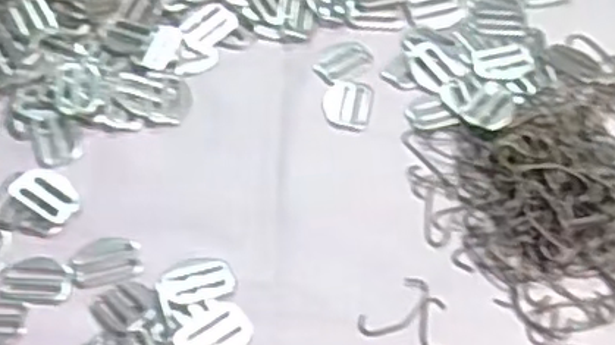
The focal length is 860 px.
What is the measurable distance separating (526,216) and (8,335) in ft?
0.820

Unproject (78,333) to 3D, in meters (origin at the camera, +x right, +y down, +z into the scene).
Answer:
(-0.104, 0.074, 0.394)

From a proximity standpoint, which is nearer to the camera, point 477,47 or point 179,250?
point 179,250

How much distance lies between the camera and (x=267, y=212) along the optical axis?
436 millimetres

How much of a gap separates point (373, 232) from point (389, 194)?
2.5 cm

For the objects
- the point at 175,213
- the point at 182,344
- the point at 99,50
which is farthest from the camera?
the point at 99,50

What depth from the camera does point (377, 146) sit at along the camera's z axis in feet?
1.501

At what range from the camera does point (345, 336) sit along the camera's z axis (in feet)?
1.289

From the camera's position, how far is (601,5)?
51.7cm

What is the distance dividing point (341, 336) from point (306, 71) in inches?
6.54

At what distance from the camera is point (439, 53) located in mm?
493

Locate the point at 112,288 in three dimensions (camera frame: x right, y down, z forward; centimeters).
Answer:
(-9.2, 5.5, 40.9)

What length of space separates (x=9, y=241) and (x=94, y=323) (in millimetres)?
68

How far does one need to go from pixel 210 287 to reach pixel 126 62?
0.150 meters

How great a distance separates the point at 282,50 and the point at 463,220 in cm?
15.1

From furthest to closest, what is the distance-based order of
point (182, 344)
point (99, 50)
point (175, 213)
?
point (99, 50)
point (175, 213)
point (182, 344)

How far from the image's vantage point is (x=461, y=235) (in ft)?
1.388

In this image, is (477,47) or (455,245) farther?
(477,47)

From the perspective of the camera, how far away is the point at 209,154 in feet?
1.503

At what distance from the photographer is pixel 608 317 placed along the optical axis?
0.395 metres

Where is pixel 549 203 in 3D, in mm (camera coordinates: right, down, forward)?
(119, 15, 415)

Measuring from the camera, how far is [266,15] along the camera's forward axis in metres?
0.510

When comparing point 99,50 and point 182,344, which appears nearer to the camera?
point 182,344
